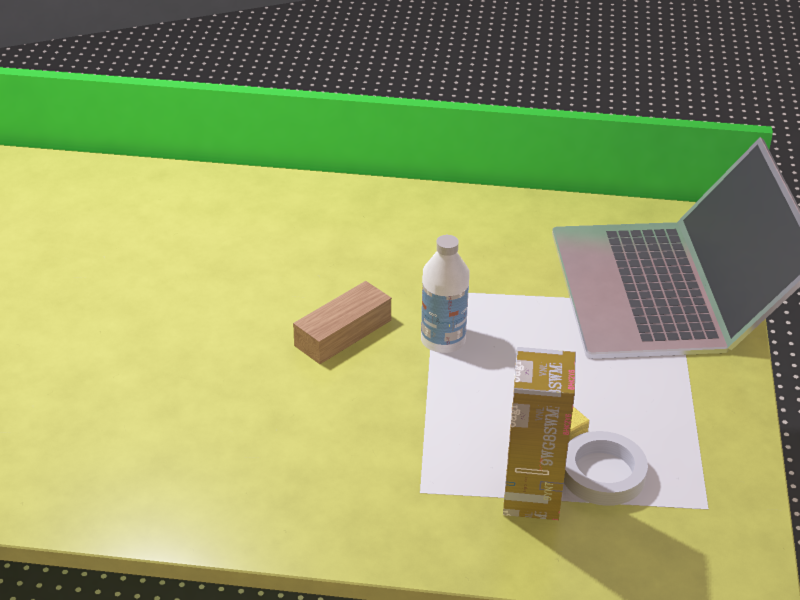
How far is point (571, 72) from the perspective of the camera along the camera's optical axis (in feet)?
13.018

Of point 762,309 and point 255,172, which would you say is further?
point 255,172

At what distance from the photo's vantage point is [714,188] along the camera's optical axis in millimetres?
2135

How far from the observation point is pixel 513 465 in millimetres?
1656

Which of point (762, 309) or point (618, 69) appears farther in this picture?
point (618, 69)

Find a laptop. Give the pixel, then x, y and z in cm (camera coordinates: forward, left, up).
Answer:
(687, 268), at (208.7, -43.5, 4.8)

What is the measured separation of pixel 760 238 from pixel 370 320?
1.884ft

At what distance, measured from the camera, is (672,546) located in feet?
5.510

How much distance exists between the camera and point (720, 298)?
6.588ft

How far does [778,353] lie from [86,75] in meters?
1.619

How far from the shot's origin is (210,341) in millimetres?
1962

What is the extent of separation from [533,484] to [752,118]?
237.4 centimetres

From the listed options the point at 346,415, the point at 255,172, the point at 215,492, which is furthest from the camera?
the point at 255,172

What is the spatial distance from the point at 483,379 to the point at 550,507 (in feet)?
0.873

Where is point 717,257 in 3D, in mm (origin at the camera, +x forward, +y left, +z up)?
(2055, -473, 63)

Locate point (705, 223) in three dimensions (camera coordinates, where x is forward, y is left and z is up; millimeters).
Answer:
(2116, -468, 117)

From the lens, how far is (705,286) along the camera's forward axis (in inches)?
80.74

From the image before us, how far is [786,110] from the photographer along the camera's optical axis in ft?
12.538
